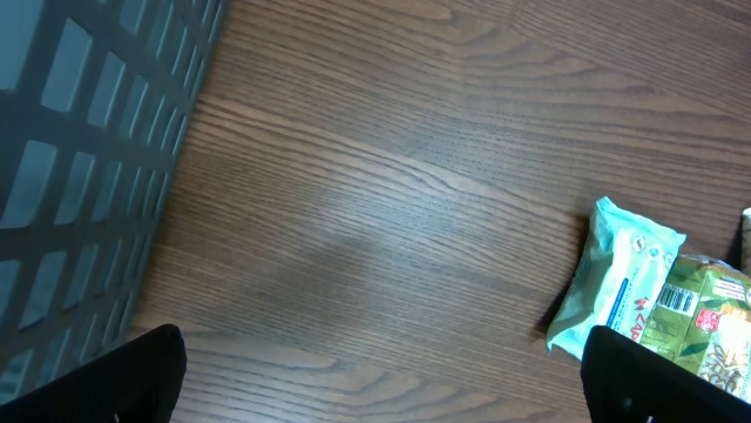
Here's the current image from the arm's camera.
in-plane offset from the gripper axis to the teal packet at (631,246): right 19 cm and down 7 cm
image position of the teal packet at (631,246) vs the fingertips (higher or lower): higher
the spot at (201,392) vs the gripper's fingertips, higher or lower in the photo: lower
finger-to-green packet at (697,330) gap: 32 cm
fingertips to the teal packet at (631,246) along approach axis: 17 cm
